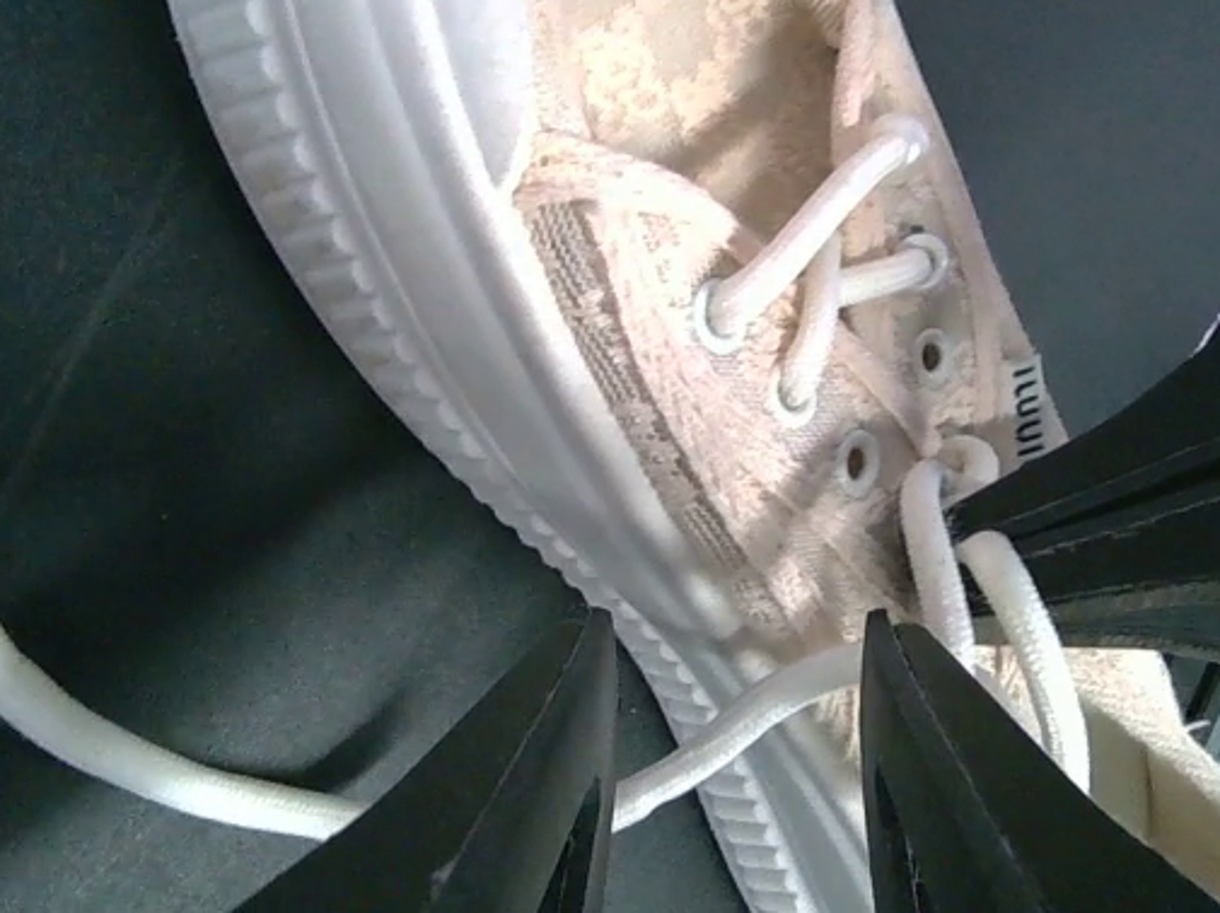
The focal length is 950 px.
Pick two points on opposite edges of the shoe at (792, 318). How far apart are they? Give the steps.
Actual size ≈ 8.6 cm
Endpoints: (468, 485), (978, 223)
Size in pixels = √((978 − 468)² + (485 − 223)²) = 573 px
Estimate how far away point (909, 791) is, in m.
0.07
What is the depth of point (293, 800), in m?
0.12
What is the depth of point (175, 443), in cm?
11.6
